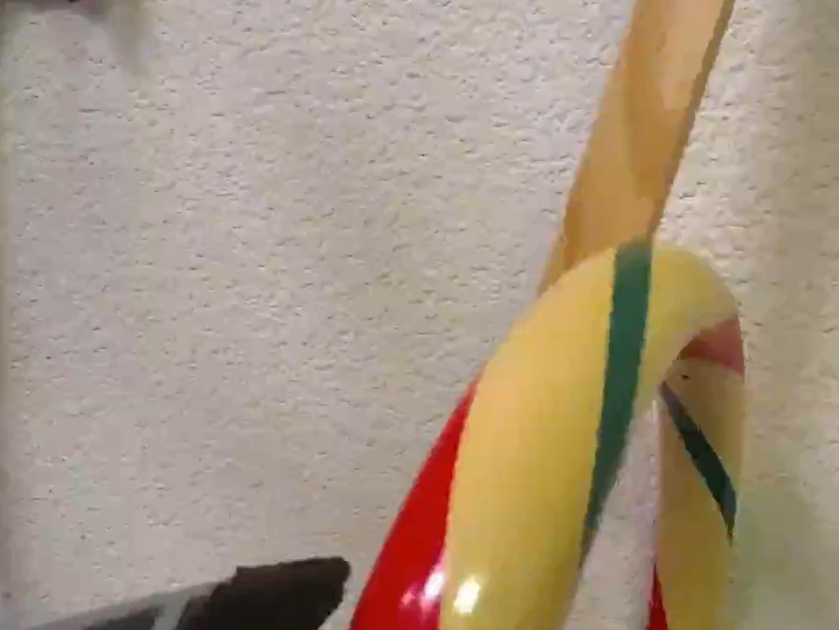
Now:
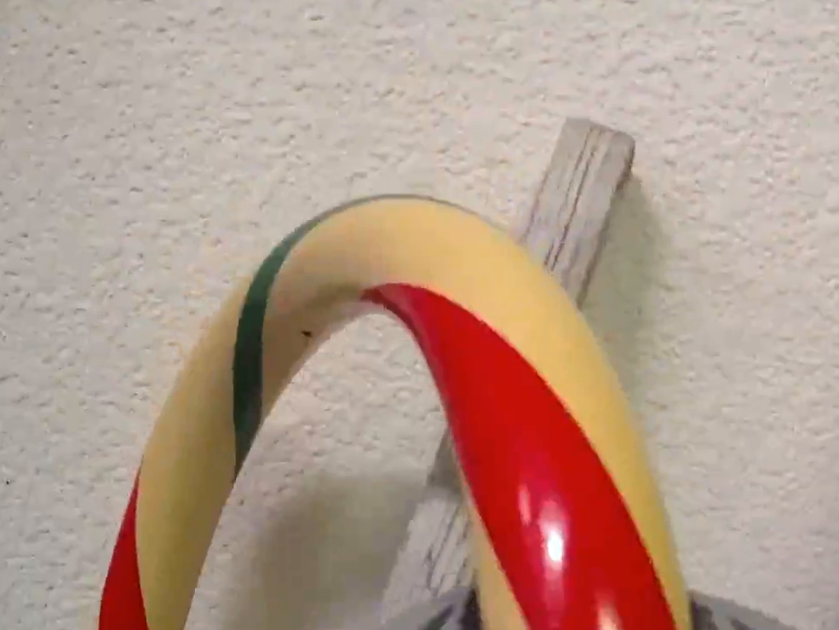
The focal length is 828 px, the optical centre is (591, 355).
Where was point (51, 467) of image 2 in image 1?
out of view
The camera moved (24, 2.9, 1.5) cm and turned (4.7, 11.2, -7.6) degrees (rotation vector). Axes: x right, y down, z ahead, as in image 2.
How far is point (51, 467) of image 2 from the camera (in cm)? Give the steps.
Same point in image 1: out of view, so can't triangulate
Estimated depth ≈ 24.0 cm
